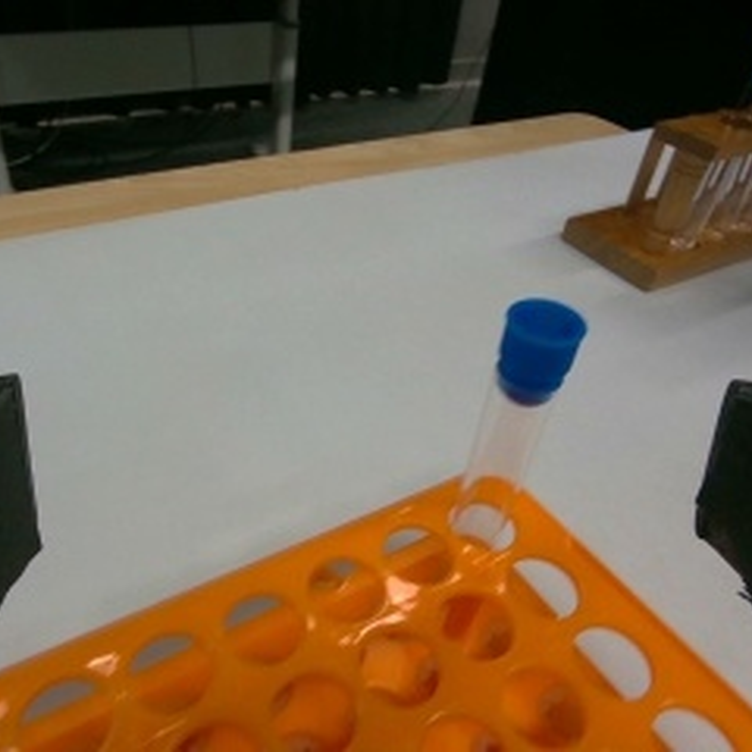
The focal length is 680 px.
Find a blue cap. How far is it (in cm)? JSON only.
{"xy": [546, 327], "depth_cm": 14.2}
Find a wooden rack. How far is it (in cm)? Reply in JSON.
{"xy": [650, 236], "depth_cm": 38.7}
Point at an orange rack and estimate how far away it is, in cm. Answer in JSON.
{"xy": [399, 637], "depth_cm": 15.9}
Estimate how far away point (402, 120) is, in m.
2.445
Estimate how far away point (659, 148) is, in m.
0.390
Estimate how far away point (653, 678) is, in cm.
15.6
